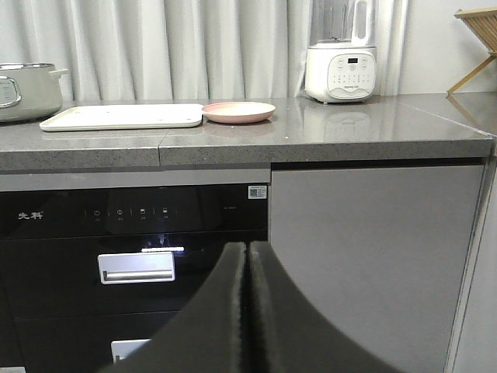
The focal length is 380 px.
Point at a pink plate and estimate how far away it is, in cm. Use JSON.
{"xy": [249, 116], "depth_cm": 93.3}
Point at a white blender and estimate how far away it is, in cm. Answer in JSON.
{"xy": [340, 69], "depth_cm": 115.9}
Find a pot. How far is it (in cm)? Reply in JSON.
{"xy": [29, 88], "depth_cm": 97.0}
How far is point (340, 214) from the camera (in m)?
0.852
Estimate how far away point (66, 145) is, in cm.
79.0
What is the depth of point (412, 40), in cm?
134.5
